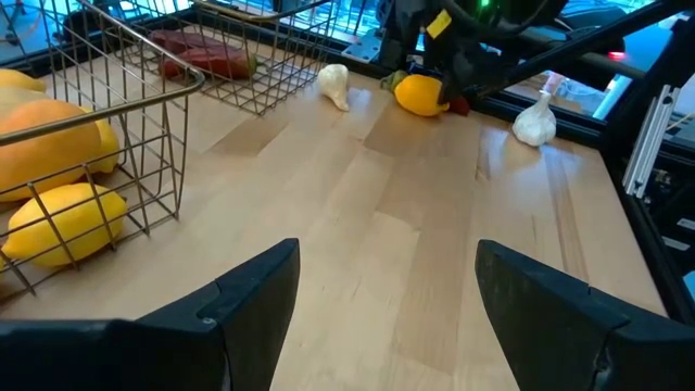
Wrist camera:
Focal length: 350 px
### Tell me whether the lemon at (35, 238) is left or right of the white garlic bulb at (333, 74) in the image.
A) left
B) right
A

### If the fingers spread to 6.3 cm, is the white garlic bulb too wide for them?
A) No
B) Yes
A

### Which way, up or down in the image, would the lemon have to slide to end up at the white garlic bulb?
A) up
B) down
A

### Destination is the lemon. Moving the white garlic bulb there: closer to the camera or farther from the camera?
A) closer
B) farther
A

